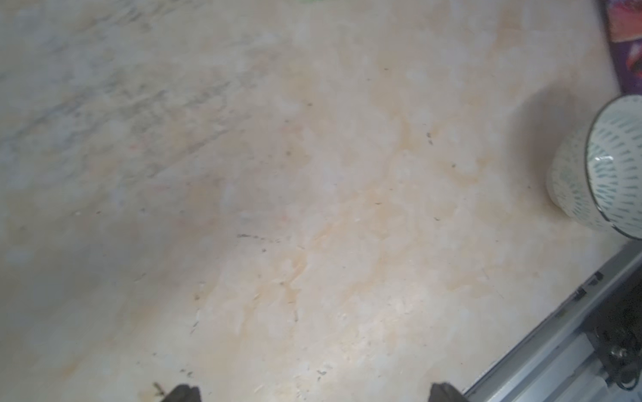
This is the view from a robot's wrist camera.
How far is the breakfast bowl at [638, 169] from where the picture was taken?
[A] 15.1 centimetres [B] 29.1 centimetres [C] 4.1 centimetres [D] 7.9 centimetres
B
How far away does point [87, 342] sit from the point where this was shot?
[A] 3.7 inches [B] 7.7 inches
B
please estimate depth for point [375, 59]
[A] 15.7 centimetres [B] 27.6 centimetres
B
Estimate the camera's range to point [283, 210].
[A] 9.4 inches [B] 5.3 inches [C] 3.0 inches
A
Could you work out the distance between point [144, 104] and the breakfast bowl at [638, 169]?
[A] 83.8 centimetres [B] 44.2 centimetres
B
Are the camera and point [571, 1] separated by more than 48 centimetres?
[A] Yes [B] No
B
